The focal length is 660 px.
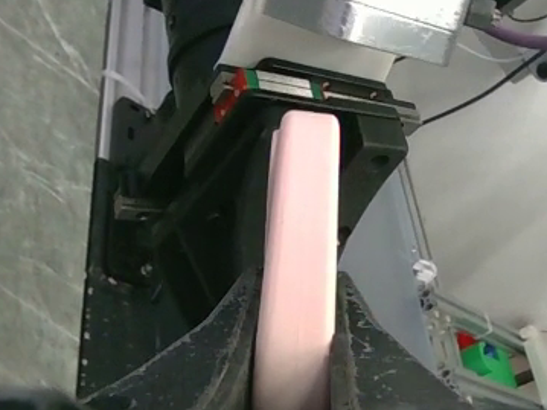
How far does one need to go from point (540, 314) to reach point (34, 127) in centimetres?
206.4

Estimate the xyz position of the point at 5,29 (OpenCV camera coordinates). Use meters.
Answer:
(-0.235, -0.155, 0.600)

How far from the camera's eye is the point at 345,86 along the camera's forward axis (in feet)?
0.71

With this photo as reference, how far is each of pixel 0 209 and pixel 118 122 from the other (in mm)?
166

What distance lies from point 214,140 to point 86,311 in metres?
0.35

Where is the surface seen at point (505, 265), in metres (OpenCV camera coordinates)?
(0.680, 0.179, 1.877)

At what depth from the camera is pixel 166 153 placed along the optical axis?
0.23 m

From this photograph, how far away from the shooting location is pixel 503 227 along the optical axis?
169.1cm

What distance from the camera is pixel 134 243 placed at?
1.894 ft

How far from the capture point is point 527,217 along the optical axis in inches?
65.41

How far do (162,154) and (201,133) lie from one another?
0.03 m

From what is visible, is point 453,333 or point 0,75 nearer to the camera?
point 0,75

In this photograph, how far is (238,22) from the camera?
0.20 m

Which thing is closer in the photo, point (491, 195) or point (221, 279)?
point (221, 279)

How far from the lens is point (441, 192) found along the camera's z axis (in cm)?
151.0

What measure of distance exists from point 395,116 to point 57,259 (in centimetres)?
37.0

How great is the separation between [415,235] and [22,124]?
62.9 cm

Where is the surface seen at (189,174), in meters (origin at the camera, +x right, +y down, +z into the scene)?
(-0.027, -0.010, 0.223)

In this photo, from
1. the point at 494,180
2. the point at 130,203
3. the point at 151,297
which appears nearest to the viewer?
the point at 130,203

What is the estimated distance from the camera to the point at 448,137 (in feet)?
4.39

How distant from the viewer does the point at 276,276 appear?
0.10m

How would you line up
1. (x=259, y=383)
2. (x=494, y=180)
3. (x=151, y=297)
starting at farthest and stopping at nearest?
(x=494, y=180) → (x=151, y=297) → (x=259, y=383)

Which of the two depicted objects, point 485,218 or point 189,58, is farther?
point 485,218
